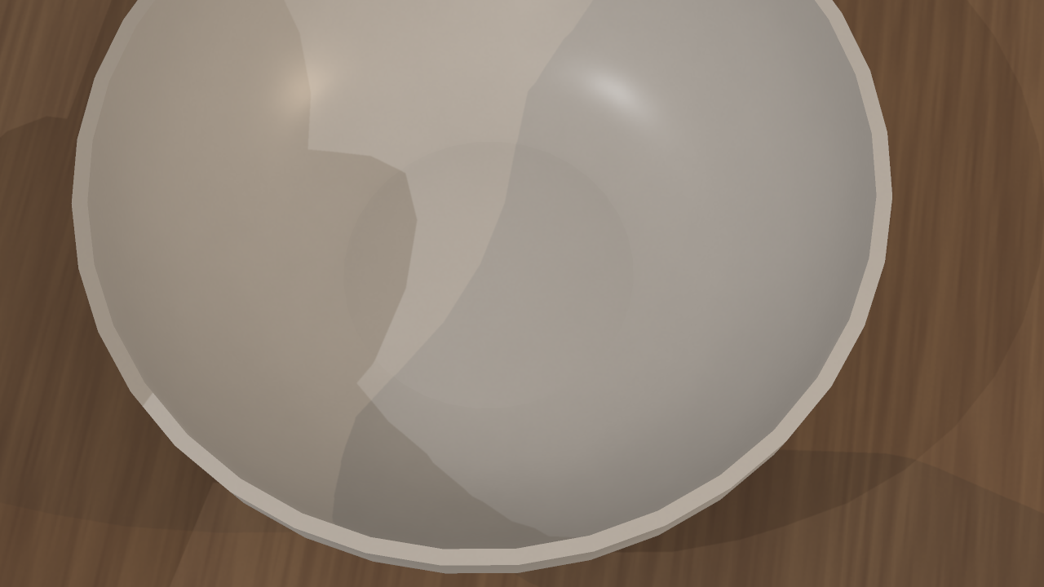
distance from the bowl located at (481, 256) to pixel (226, 448) (centimetres) ... 7.6
pixel (970, 405) distance to camera (centimetres) ... 43.2
pixel (1017, 137) to pixel (64, 159) straight line (centimetres) ... 21.0
the bowl located at (481, 256) distance from lens (centimetres) ... 44.2
distance between pixel (338, 388) and pixel (356, 258) (centimetres) ... 3.0
distance from camera to pixel (1017, 137) (centimetres) ... 45.5
